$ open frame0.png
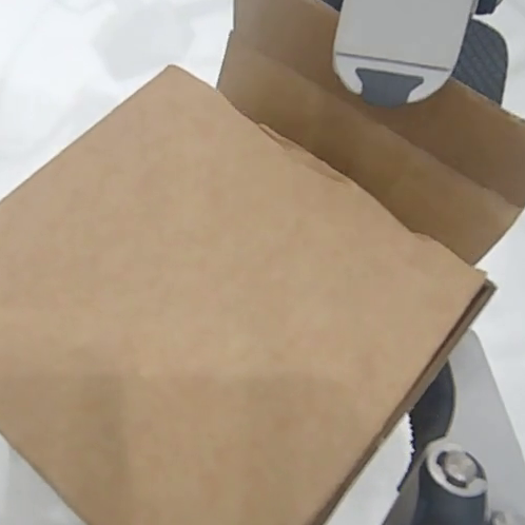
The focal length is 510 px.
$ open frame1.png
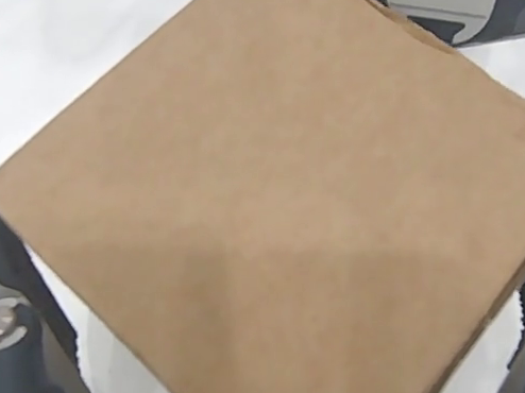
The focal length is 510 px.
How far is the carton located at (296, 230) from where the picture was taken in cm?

Approximately 8.5 centimetres.

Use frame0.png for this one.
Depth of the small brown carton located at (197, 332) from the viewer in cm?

Approximately 8.8 centimetres.

